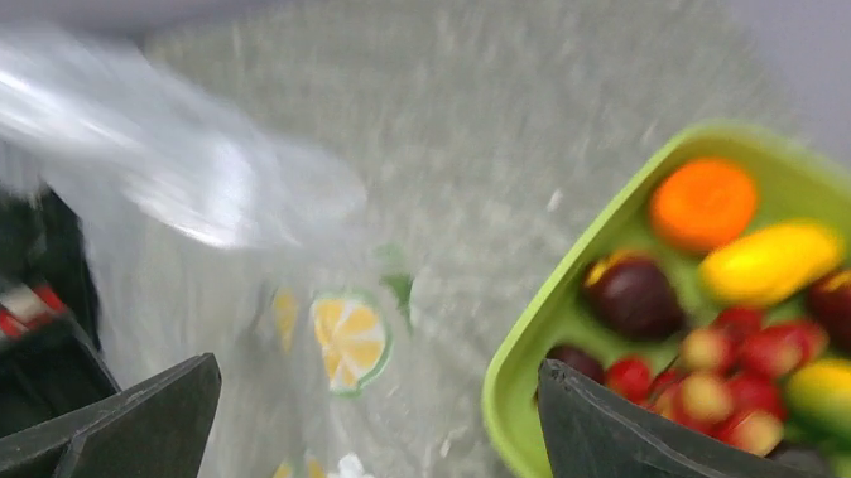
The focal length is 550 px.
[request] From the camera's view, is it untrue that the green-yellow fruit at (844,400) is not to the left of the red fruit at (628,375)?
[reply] no
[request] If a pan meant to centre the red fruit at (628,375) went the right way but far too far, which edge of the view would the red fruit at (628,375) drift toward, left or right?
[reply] left
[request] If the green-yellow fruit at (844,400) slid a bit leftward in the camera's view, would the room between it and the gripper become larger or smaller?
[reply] smaller
